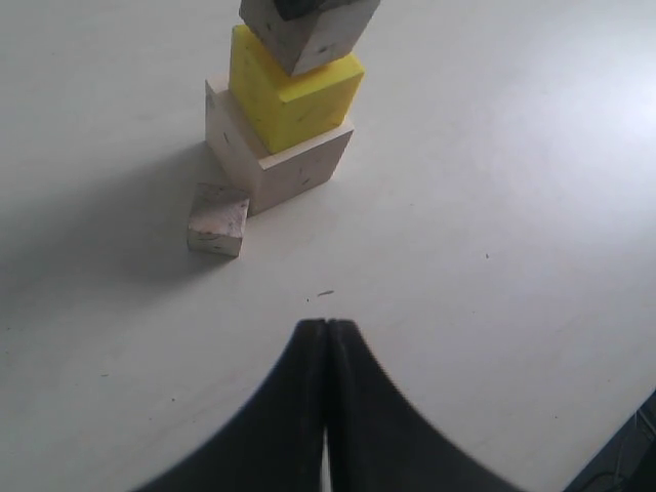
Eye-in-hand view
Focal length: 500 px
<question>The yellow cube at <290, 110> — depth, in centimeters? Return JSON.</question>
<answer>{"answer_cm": 30.4}</answer>
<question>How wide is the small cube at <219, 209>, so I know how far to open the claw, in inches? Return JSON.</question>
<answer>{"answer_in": 1.5}</answer>
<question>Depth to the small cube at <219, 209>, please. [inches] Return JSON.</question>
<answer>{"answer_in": 14.2}</answer>
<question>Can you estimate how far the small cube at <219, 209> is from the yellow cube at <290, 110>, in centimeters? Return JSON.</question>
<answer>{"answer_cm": 9.9}</answer>
